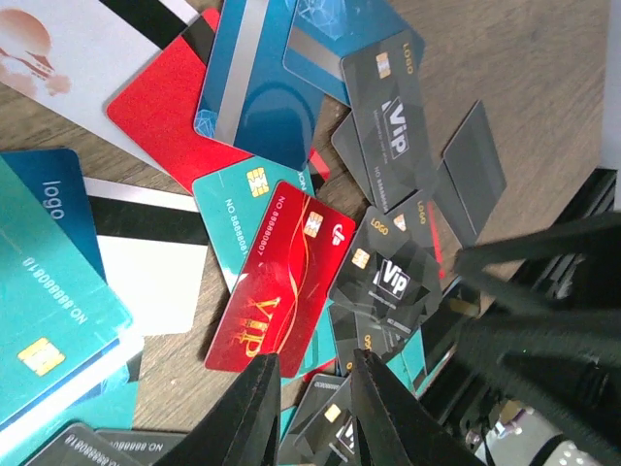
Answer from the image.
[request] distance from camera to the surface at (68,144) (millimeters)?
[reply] about 114 mm
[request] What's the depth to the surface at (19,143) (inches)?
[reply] about 4.2 in
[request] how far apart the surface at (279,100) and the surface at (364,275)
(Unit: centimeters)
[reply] about 10.2 cm
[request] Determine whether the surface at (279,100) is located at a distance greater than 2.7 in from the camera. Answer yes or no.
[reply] yes
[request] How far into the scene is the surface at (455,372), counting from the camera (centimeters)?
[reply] about 32.2 cm
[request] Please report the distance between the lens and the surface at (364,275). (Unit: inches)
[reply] about 8.2 in
